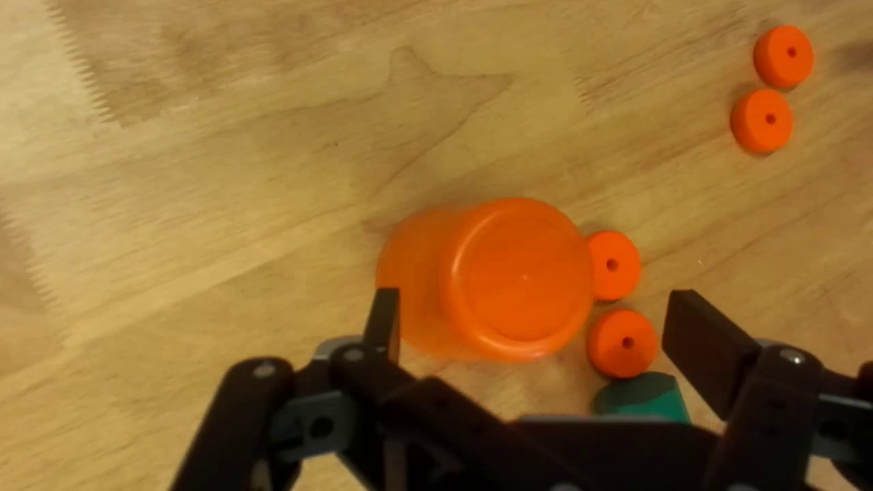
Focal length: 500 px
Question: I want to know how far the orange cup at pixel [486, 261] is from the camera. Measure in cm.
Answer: About 16.5 cm from the camera.

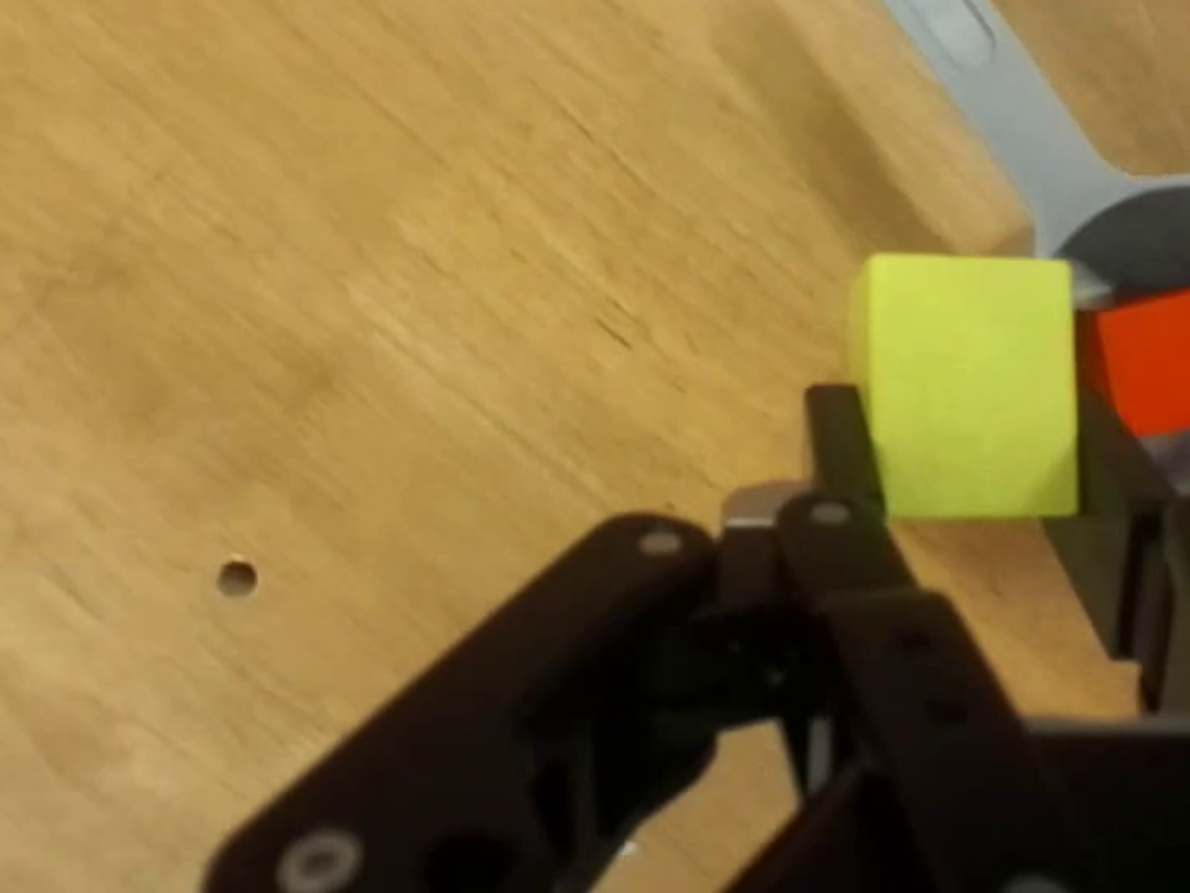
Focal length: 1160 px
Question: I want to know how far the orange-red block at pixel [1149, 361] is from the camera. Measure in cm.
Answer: About 27.0 cm from the camera.

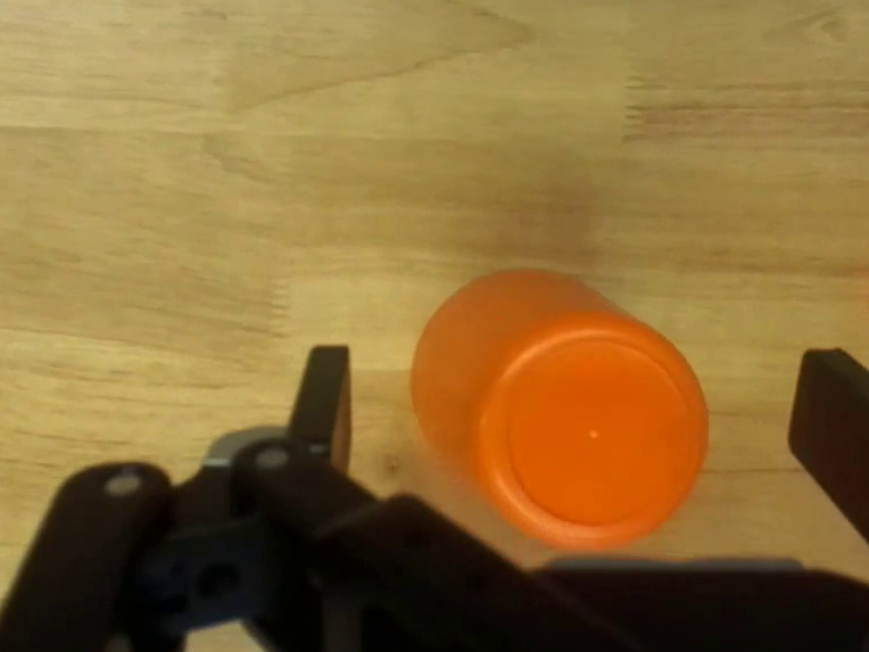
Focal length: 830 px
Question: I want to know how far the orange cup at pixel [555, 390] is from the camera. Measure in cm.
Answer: About 19.4 cm from the camera.

